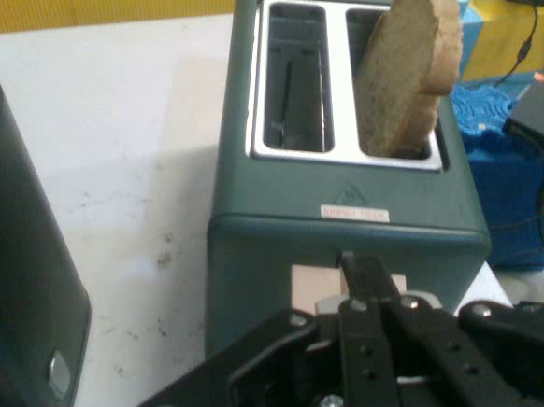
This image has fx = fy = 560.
Q: Tell me how far into the scene the toaster seen at (x=336, y=241) sits, measured from the camera. Report lengths in mm.
A: 250 mm
Q: Between the beige lever seen at (x=313, y=283) and the spot at (x=267, y=333), which is further from where the shot was taken?
A: the beige lever seen at (x=313, y=283)
Q: Order the spot at (x=258, y=228) and the toast seen at (x=406, y=64) by distance to the camera: which is closest?
A: the spot at (x=258, y=228)
Q: What is the distance between the spot at (x=267, y=333) and the toaster seen at (x=336, y=241), measured point to point in mm?
A: 123 mm
Q: Which of the spot at (x=383, y=105) or the spot at (x=483, y=154) is the shorter distance from the camera?
A: the spot at (x=383, y=105)
Q: How long would a straight line from the toast seen at (x=406, y=64) to the spot at (x=260, y=340) be in mm?
A: 211 mm
Q: what depth is the spot at (x=260, y=340) at
Report lengths in mm.
A: 129 mm
